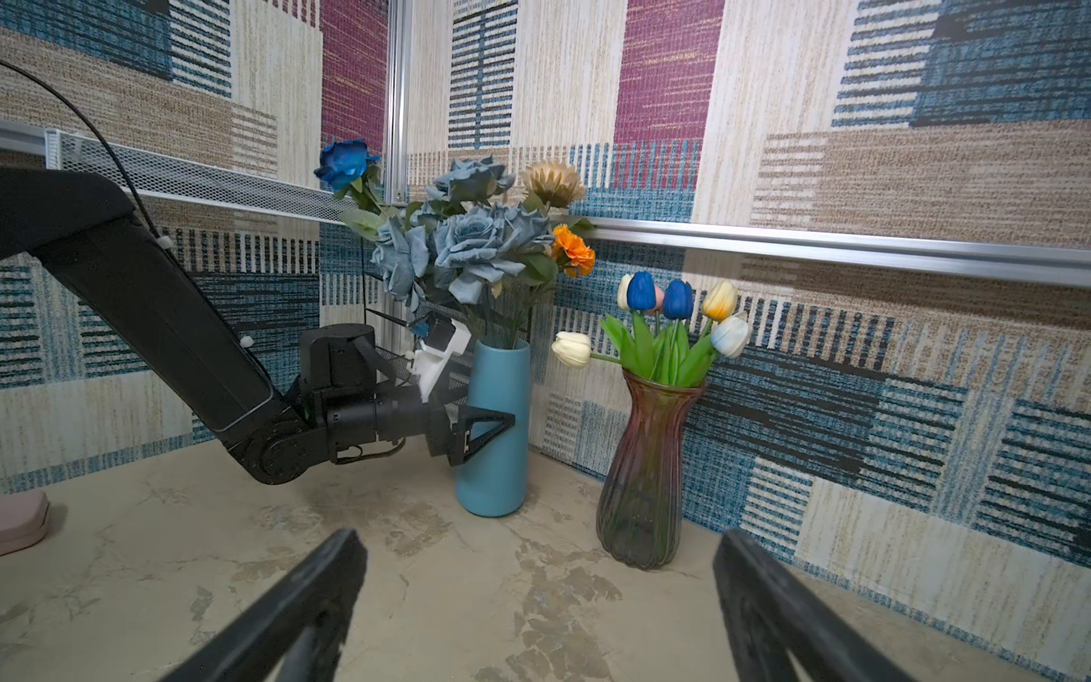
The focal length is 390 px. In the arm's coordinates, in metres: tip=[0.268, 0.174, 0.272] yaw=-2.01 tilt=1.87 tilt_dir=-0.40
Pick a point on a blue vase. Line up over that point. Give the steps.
Blue vase: pixel (490, 479)
Spot straight below the gripper: below the image
Error right in the image ≈ -0.037 m
Error up in the image ≈ 0.376 m
Image right, in the arm's axes = (cos(yaw), sin(yaw)) = (cos(-2.01), sin(-2.01)) = (-0.425, -0.905)
Image up, in the arm's axes = (-sin(yaw), cos(yaw)) = (0.905, -0.425)
Move = error right × image right + error up × image up = -0.037 × (-0.425, -0.905) + 0.376 × (0.905, -0.425) = (0.356, -0.126) m
New position = tip + move = (0.268, 0.174) + (0.356, -0.126) = (0.624, 0.048) m
Distance to move = √(0.356² + (-0.126)²) = 0.378 m
Lined up already (within 0.02 m)? 0.378 ≥ 0.02, so no
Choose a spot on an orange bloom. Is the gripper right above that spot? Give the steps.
Orange bloom: pixel (570, 245)
Spot straight below the gripper: below the image
Error right in the image ≈ 0.032 m
Error up in the image ≈ 0.400 m
Image right, in the arm's axes = (cos(yaw), sin(yaw)) = (cos(-2.01), sin(-2.01)) = (-0.425, -0.905)
Image up, in the arm's axes = (-sin(yaw), cos(yaw)) = (0.905, -0.425)
Move = error right × image right + error up × image up = 0.032 × (-0.425, -0.905) + 0.400 × (0.905, -0.425) = (0.348, -0.199) m
New position = tip + move = (0.268, 0.174) + (0.348, -0.199) = (0.616, -0.025) m
Distance to move = √(0.348² + (-0.199)²) = 0.401 m
Lined up (within 0.02 m)? 0.401 ≥ 0.02, so no
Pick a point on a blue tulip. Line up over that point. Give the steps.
Blue tulip: pixel (642, 287)
Spot straight below the gripper: below the image
Error right in the image ≈ 0.115 m
Error up in the image ≈ 0.349 m
Image right, in the arm's axes = (cos(yaw), sin(yaw)) = (cos(-2.01), sin(-2.01)) = (-0.425, -0.905)
Image up, in the arm's axes = (-sin(yaw), cos(yaw)) = (0.905, -0.425)
Move = error right × image right + error up × image up = 0.115 × (-0.425, -0.905) + 0.349 × (0.905, -0.425) = (0.267, -0.252) m
New position = tip + move = (0.268, 0.174) + (0.267, -0.252) = (0.535, -0.078) m
Distance to move = √(0.267² + (-0.252)²) = 0.367 m
Lined up already (within 0.02 m)? 0.367 ≥ 0.02, so no
